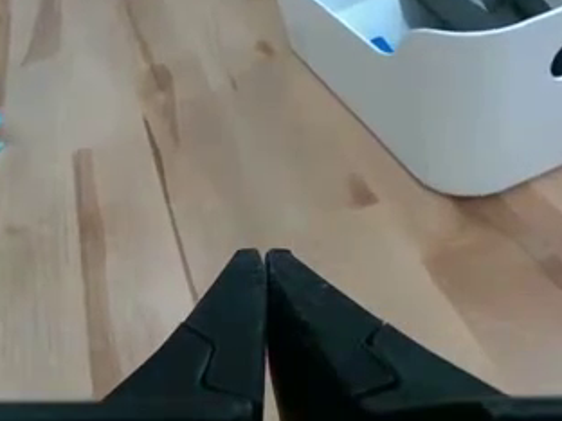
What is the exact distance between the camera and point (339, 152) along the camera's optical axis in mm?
285

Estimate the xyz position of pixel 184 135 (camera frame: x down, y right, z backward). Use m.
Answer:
(-0.041, -0.053, -0.314)

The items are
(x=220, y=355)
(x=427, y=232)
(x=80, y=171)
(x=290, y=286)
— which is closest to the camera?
(x=220, y=355)

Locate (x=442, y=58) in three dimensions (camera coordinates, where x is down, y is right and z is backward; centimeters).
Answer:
(-5.1, 5.4, -20.1)

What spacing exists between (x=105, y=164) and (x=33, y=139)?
6.2 cm

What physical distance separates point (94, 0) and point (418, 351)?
1.542ft

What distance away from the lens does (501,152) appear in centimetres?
23.0

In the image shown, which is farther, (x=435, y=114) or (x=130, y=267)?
(x=130, y=267)

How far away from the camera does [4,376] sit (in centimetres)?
22.2

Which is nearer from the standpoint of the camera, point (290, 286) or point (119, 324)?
point (290, 286)

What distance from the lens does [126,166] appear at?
0.991 feet

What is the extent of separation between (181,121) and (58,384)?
0.16 meters

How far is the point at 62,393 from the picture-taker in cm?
21.4

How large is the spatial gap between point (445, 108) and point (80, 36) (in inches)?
12.07

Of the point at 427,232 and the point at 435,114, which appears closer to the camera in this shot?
the point at 435,114

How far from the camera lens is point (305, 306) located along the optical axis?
83 millimetres

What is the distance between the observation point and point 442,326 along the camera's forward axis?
0.699ft

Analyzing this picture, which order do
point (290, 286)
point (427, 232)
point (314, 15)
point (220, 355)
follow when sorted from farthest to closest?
point (314, 15) → point (427, 232) → point (290, 286) → point (220, 355)

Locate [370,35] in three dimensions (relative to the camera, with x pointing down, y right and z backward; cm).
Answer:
(-10.5, 5.2, -35.1)

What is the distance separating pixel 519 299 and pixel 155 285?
0.14 metres

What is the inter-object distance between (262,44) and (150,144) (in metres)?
0.11

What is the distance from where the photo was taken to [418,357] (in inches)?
2.74

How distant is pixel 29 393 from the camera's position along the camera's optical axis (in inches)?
8.49
